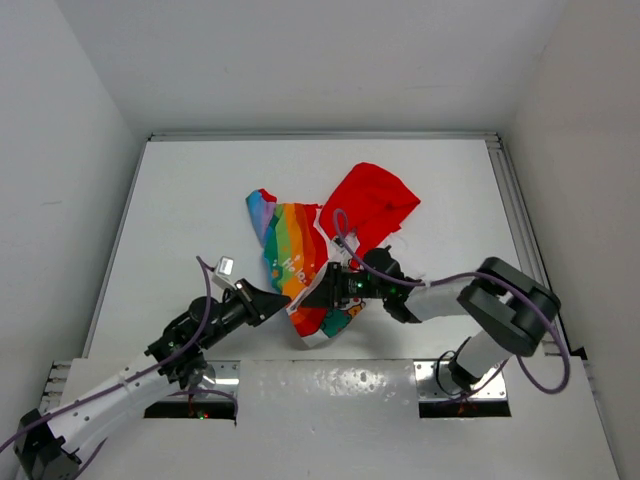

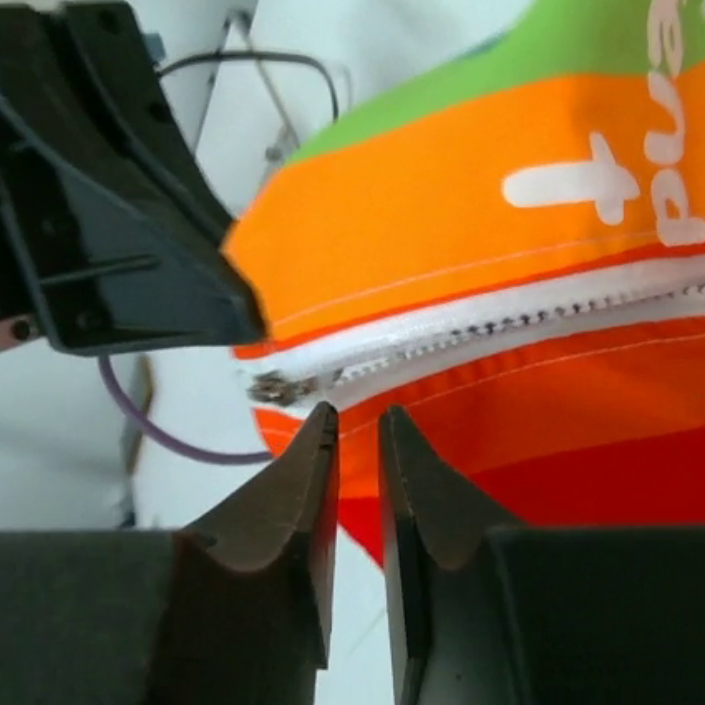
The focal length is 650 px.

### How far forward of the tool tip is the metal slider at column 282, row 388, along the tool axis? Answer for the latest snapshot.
About 0.4 inches.

